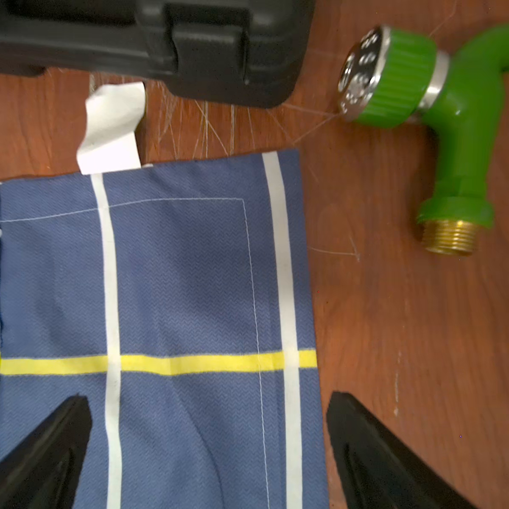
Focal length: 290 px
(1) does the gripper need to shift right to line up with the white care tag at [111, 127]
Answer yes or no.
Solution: No
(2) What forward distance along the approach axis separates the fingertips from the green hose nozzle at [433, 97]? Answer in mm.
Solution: Approximately 91 millimetres
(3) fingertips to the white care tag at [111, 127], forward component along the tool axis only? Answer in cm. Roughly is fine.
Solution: Approximately 14 centimetres
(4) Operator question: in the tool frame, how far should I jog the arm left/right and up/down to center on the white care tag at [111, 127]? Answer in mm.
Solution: 68 millimetres left and 72 millimetres up
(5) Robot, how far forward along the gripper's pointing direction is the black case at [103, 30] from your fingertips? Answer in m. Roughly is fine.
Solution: Approximately 0.12 metres
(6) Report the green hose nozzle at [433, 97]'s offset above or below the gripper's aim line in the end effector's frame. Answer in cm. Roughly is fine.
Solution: 9 centimetres up
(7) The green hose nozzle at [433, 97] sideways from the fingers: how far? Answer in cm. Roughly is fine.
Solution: 10 centimetres right
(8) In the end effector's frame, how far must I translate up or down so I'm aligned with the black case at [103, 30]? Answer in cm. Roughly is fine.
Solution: 12 centimetres up
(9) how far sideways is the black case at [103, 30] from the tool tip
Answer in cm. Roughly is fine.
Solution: 6 centimetres left
